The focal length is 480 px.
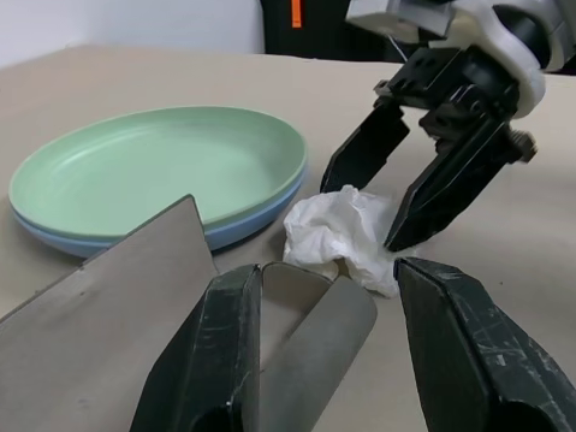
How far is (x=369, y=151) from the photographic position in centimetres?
29.7

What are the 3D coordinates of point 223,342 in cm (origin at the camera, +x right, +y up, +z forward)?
(-1.0, -1.9, 7.0)

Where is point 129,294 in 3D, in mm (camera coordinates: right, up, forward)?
(-62, -31, 185)

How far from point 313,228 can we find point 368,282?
4.2cm

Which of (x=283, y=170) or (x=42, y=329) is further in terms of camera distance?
(x=283, y=170)

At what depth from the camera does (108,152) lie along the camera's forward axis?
383 mm

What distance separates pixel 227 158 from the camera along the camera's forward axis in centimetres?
37.4

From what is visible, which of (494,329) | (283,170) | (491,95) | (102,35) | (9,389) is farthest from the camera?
(102,35)

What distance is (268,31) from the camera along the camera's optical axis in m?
1.122

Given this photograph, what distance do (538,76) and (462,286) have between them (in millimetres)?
185

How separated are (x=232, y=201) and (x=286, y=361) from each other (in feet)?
0.516

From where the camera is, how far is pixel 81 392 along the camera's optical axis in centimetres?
17.2

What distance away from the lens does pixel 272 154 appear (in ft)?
1.197

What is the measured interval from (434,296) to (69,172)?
32.6 cm

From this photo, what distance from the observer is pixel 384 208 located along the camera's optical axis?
0.255 m

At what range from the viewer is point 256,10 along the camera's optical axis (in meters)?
1.101

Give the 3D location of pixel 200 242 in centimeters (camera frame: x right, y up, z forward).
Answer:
(-4.1, -1.2, 22.0)

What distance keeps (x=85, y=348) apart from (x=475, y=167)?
0.614 feet

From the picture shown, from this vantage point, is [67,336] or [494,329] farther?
[67,336]

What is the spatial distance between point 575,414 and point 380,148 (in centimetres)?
24.6

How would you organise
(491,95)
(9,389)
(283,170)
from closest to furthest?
(9,389) → (491,95) → (283,170)

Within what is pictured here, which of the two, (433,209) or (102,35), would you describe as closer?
(433,209)

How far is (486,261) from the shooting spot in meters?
0.259
